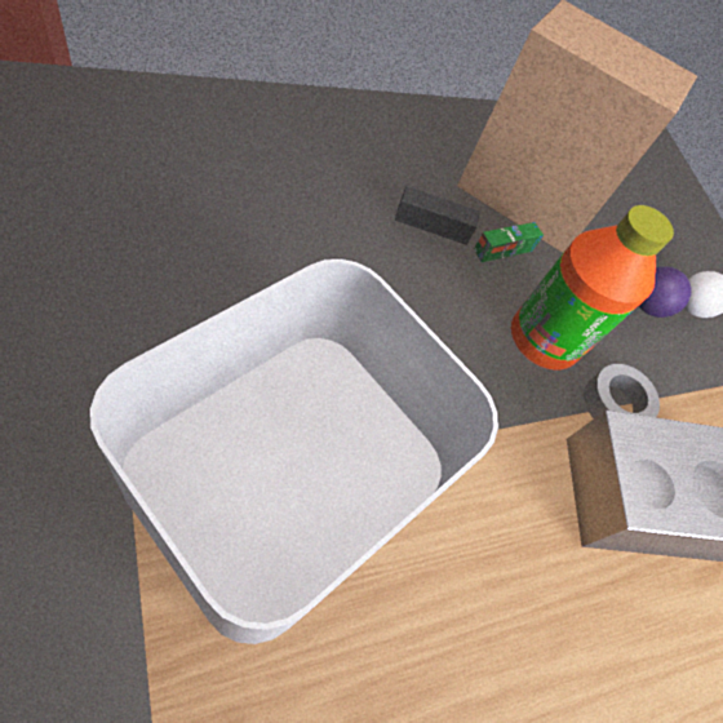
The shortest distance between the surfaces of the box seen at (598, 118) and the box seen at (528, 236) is 1.2 centimetres.
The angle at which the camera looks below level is 58°.
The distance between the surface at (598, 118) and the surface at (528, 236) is 10.2 centimetres.
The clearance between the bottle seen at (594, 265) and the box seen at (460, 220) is 7.3 centimetres.
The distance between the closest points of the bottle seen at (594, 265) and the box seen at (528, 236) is 5.0 centimetres.
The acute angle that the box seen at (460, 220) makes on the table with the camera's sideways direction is 14°.
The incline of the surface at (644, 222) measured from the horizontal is 0°.
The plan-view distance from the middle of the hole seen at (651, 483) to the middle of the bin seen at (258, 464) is 21.9 centimetres.
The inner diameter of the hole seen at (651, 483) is 3.2 centimetres.
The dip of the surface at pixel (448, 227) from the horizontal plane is 90°.
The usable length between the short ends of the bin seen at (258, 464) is 17.2 centimetres.
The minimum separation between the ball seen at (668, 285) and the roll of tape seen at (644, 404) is 6.9 centimetres.
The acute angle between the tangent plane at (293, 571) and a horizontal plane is 0°.
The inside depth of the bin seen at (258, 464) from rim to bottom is 8.6 centimetres.
